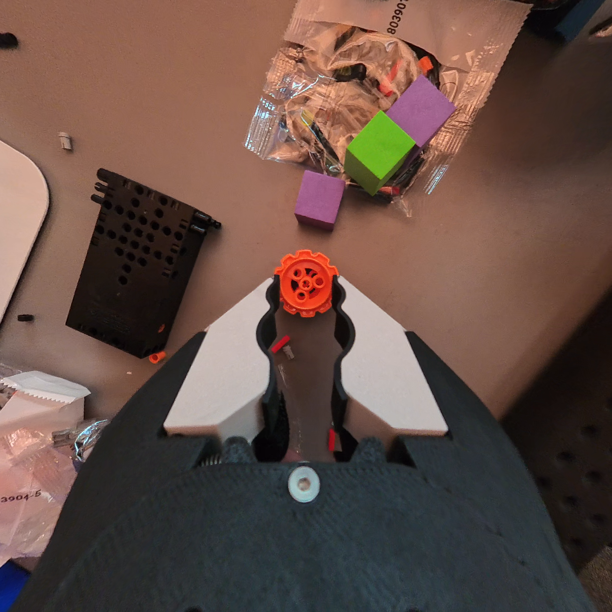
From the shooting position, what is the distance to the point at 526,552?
0.044 metres

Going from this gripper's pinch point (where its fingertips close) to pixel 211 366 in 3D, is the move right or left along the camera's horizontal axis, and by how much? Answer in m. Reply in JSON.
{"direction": "left", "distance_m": 0.029}

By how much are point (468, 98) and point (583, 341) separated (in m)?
0.165

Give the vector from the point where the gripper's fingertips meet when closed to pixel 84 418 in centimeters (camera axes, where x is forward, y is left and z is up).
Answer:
(5.5, 17.8, -10.6)

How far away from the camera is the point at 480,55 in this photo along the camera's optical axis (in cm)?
14.8

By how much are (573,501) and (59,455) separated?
343 mm

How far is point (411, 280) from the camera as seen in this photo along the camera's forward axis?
0.175m

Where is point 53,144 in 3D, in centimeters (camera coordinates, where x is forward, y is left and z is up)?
(18.0, 17.8, 11.3)

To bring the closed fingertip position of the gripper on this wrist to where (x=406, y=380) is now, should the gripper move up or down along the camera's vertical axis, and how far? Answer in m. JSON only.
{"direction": "down", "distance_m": 0.037}

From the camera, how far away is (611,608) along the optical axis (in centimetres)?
96.6

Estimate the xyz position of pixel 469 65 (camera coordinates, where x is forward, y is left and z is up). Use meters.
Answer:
(0.150, -0.095, 0.140)

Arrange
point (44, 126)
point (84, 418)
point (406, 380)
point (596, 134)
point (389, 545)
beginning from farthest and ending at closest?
point (84, 418)
point (44, 126)
point (596, 134)
point (406, 380)
point (389, 545)

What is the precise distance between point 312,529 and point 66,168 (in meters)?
0.258

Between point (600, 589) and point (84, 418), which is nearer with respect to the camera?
point (84, 418)

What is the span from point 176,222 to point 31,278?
0.136 meters

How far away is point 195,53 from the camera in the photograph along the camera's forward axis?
166 mm

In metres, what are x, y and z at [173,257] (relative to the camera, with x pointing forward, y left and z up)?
(0.160, 0.083, 0.030)

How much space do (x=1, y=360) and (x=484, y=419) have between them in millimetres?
319

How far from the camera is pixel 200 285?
0.610ft

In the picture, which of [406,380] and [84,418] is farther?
[84,418]

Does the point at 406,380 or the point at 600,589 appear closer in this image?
the point at 406,380

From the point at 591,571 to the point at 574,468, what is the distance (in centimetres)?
148.4

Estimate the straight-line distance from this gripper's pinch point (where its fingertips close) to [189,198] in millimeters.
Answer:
104

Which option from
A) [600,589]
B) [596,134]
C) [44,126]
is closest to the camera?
[596,134]

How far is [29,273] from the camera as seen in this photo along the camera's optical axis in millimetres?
194

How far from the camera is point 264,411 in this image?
7.1 centimetres

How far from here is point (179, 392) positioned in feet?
0.234
